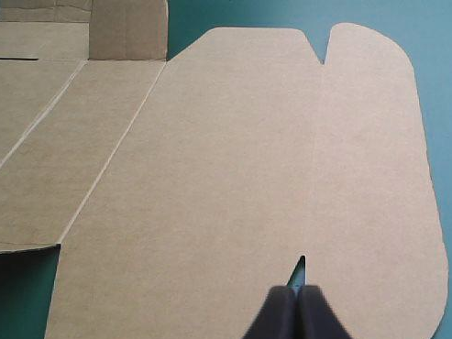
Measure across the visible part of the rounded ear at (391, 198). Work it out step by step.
True size ≈ 9.3 cm
Edges: (313, 198), (435, 198)
Apparent size = 435 - 313 = 122 px
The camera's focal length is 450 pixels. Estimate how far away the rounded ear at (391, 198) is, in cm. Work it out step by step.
Depth = focal length · true size / apparent size = 450 · 9.3 / 122 = 34.3 cm
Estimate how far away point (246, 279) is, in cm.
29.2
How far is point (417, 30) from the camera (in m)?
0.540
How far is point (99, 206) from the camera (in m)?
0.336
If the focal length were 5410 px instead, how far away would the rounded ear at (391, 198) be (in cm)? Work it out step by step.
Depth = focal length · true size / apparent size = 5410 · 9.3 / 122 = 412.4 cm
